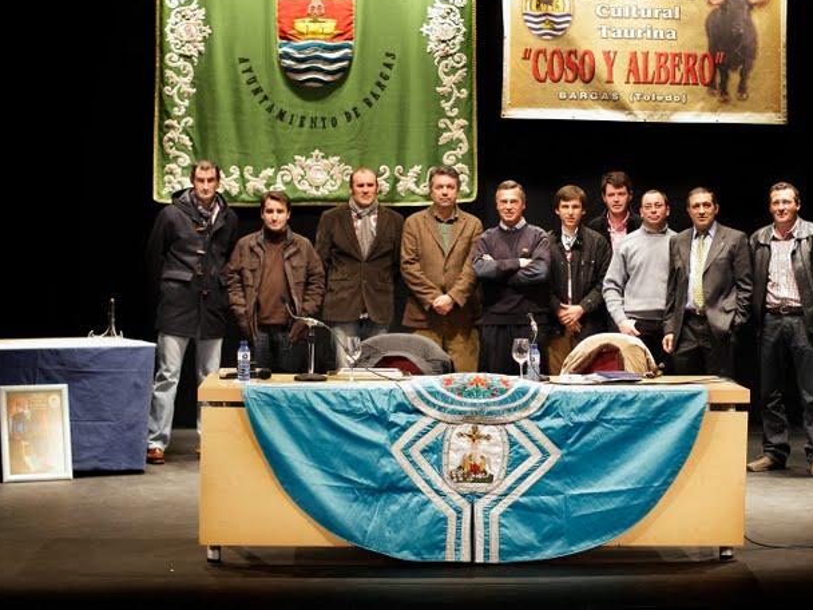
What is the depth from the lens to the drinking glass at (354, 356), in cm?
481.2
